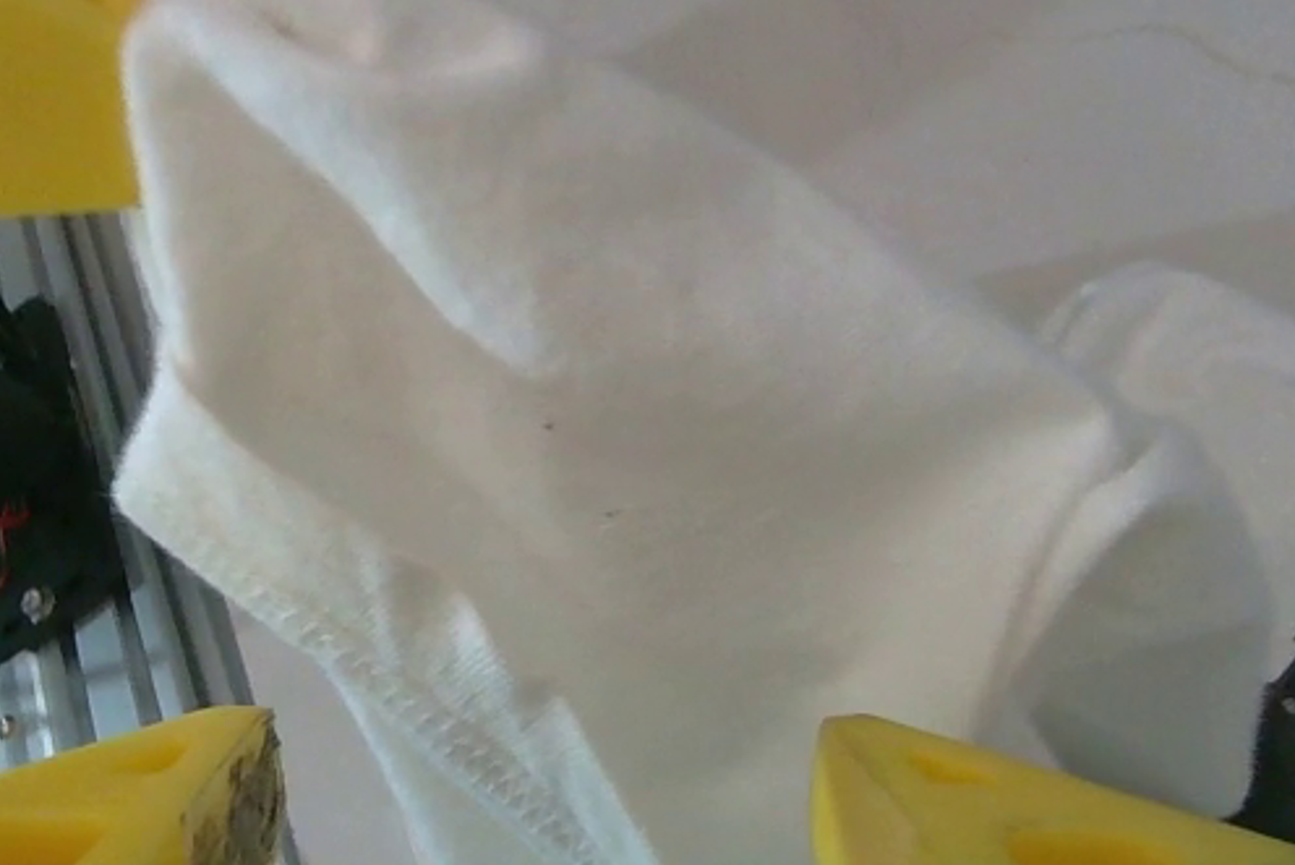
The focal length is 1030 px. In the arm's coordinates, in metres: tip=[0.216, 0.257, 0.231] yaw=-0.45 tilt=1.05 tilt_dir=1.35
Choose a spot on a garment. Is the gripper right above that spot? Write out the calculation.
Garment: pixel (617, 469)
Going straight down, the gripper lands at: (583, 779)
Gap right in the image ≈ 0.008 m
Gap up in the image ≈ 0.026 m
Image right, in the arm's axes = (cos(yaw), sin(yaw)) = (cos(-0.45), sin(-0.45)) = (0.900, -0.435)
Image up, in the arm's axes = (-sin(yaw), cos(yaw)) = (0.435, 0.900)
Move = gap right × image right + gap up × image up = 0.008 × (0.900, -0.435) + 0.026 × (0.435, 0.900) = (0.019, 0.020) m
Goal = tip + move = (0.216, 0.257) + (0.019, 0.020) = (0.235, 0.277) m
Distance to move = √(0.019² + 0.020²) = 0.028 m
Lined up (within 0.02 m)? 0.028 ≥ 0.02, so no
